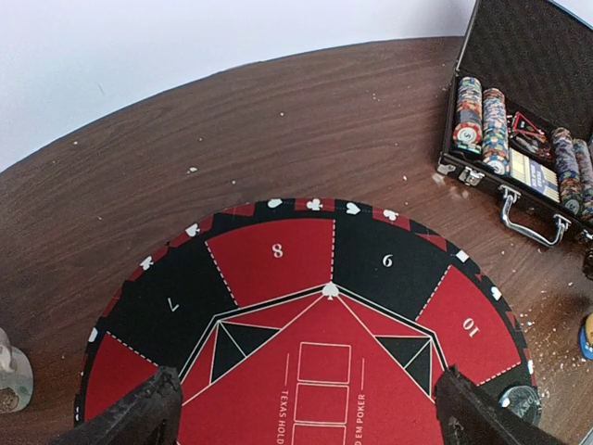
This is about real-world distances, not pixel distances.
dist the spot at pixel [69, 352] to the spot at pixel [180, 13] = 435 millimetres.
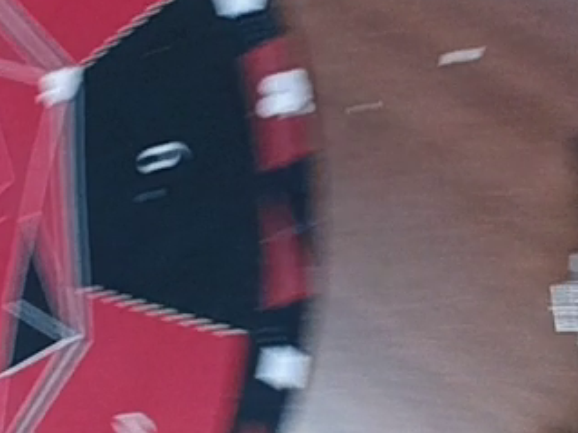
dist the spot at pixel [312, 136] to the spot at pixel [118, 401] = 133 millimetres.
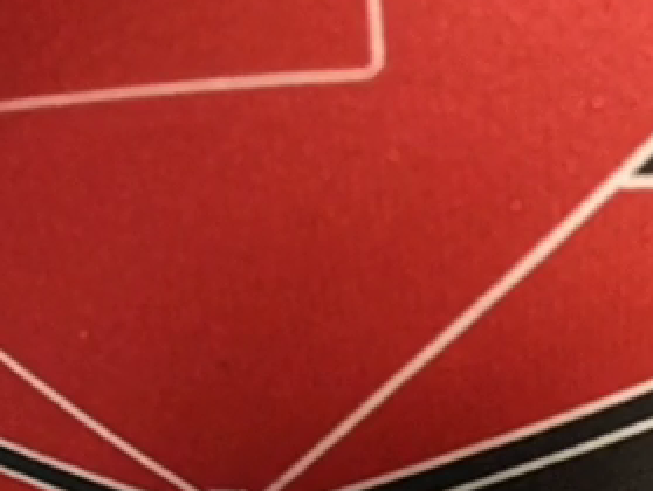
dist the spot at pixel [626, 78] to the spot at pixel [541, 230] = 16 millimetres.
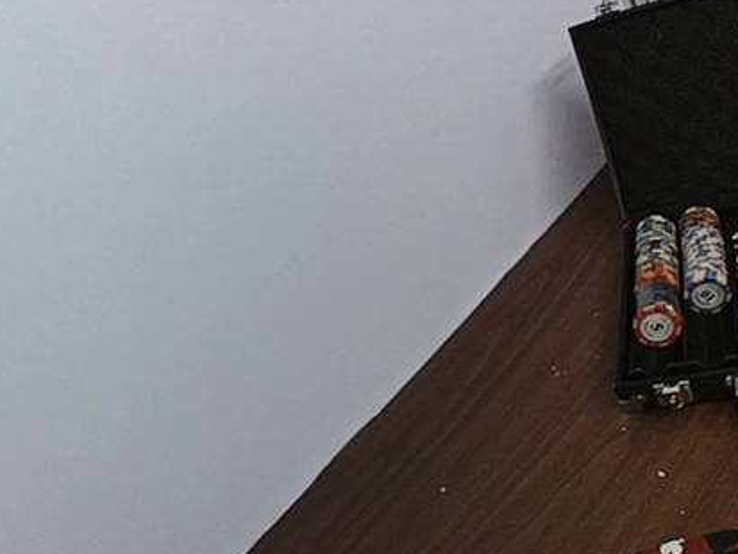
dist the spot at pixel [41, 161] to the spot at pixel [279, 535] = 390 millimetres.
